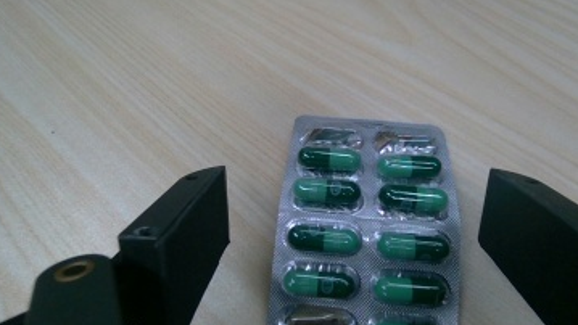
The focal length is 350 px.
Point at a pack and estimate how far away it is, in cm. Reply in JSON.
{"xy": [366, 234], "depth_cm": 10.4}
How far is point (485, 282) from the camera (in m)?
0.11
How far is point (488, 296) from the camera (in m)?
0.11
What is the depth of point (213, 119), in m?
0.13
